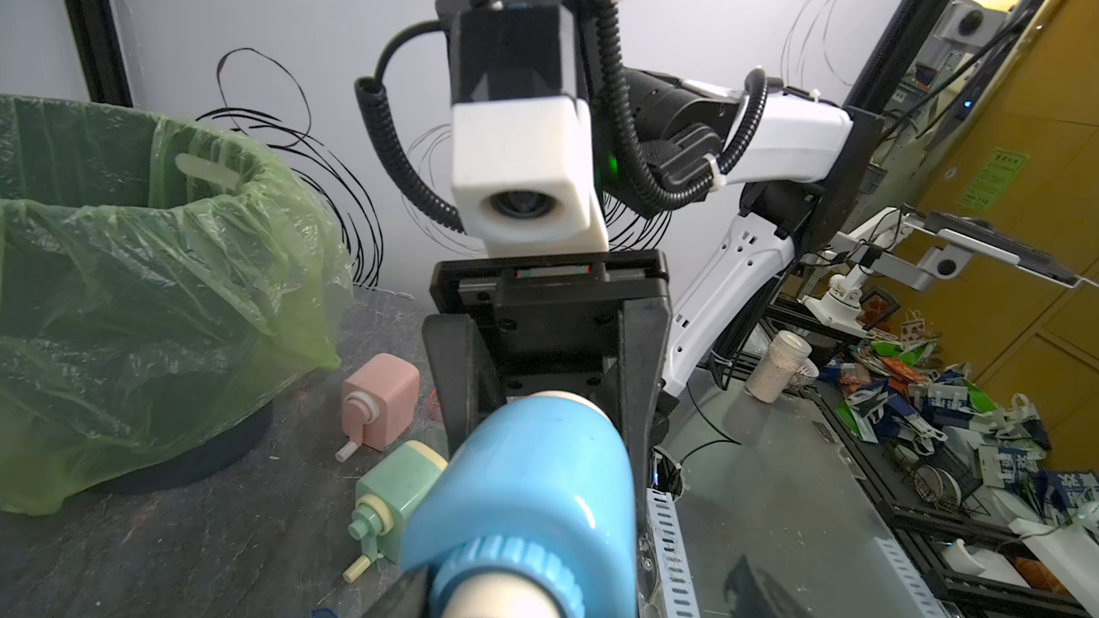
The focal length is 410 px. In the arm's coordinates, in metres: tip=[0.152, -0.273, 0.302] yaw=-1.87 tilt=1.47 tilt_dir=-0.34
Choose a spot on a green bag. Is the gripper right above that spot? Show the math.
Green bag: pixel (177, 294)
Spot straight below the gripper: (582, 584)
Error right in the image ≈ -0.229 m
Error up in the image ≈ 0.175 m
Image right, in the arm's axes = (cos(yaw), sin(yaw)) = (cos(-1.87), sin(-1.87)) = (-0.295, -0.956)
Image up, in the arm's axes = (-sin(yaw), cos(yaw)) = (0.956, -0.295)
Move = error right × image right + error up × image up = -0.229 × (-0.295, -0.956) + 0.175 × (0.956, -0.295) = (0.235, 0.167) m
New position = tip + move = (0.152, -0.273) + (0.235, 0.167) = (0.387, -0.106) m
Length of the move = √(0.235² + 0.167²) = 0.288 m
Lined up (within 0.02 m)? 0.288 ≥ 0.02, so no
